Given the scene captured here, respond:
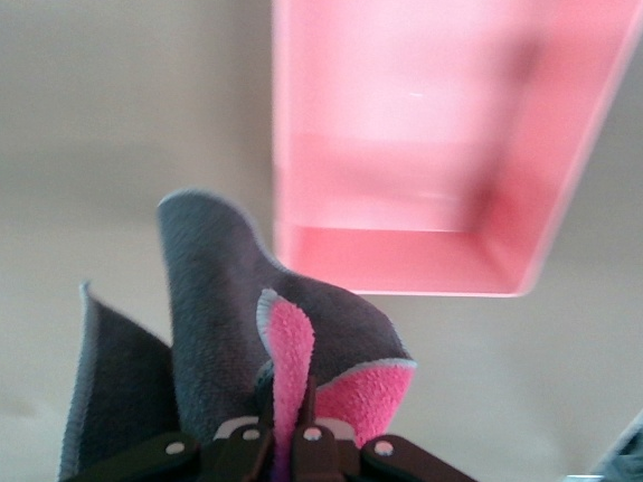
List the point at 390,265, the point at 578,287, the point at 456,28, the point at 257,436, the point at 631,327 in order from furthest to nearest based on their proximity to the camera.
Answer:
the point at 631,327 → the point at 578,287 → the point at 390,265 → the point at 456,28 → the point at 257,436

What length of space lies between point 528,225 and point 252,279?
1.023 ft

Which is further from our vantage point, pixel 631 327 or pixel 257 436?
pixel 631 327

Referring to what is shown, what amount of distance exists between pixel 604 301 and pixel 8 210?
28.89 inches

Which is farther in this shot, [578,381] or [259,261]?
[578,381]

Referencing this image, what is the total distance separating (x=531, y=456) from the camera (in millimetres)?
792

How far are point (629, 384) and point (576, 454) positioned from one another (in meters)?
0.209

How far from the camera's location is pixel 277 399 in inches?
5.30

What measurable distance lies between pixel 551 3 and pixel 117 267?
523mm

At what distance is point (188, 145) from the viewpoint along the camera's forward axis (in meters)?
0.435

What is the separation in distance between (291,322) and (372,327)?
54 mm

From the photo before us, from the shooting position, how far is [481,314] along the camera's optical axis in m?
0.577

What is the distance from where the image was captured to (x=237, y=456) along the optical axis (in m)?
0.106

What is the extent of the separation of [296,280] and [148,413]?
90 millimetres

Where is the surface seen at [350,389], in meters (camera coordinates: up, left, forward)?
(-0.053, -0.010, 0.153)

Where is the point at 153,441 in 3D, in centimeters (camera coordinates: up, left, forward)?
(-5.2, 4.4, 11.2)

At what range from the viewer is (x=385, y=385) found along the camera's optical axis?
6.24 inches

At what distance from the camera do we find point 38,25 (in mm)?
370

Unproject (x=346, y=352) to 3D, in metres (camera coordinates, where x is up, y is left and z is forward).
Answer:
(-0.046, -0.010, 0.176)

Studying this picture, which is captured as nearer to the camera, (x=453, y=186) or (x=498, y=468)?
(x=453, y=186)

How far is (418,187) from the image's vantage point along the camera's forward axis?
1.538ft

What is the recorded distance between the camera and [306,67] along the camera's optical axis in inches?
15.56

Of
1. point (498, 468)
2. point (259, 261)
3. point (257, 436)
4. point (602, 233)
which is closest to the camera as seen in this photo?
point (257, 436)
